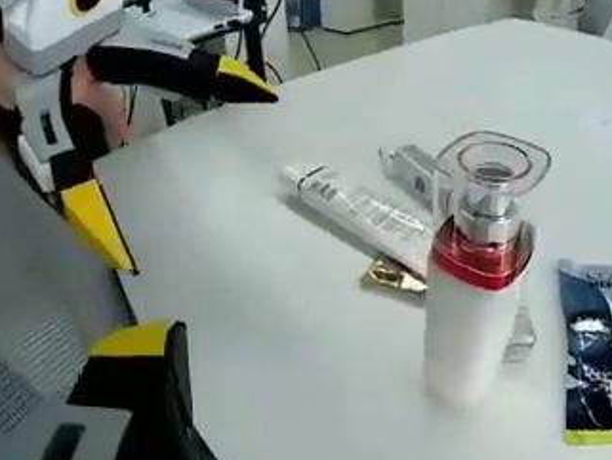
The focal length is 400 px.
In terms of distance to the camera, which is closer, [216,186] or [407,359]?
[407,359]

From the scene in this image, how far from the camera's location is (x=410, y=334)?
265 mm

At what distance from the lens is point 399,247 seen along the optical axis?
311mm

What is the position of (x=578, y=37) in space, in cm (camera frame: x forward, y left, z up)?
(76.5, -68.4, 48.2)

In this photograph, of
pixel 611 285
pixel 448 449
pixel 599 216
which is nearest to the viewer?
pixel 448 449

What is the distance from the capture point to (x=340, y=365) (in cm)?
25.8

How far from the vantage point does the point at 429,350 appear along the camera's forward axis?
20.2 centimetres

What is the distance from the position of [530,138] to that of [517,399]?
0.344 metres

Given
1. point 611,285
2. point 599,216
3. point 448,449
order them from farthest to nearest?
point 599,216 → point 611,285 → point 448,449

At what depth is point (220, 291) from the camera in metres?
0.326

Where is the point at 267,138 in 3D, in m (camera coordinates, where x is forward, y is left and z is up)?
(0.515, 0.052, 0.116)

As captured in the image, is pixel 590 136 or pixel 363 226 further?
pixel 590 136

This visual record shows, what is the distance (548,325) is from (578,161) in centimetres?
24.1

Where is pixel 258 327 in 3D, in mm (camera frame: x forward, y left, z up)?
(293, 38, -72)

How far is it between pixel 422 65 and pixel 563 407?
0.630 m

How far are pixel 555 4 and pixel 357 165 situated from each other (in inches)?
121.09

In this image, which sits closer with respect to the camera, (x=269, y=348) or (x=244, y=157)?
(x=269, y=348)

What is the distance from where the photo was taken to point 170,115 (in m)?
1.664

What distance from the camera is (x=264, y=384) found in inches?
10.07

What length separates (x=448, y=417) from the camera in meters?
0.214

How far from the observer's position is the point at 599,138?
15.72 inches

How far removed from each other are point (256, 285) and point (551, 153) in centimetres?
35.3

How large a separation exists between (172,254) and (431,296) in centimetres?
26.5
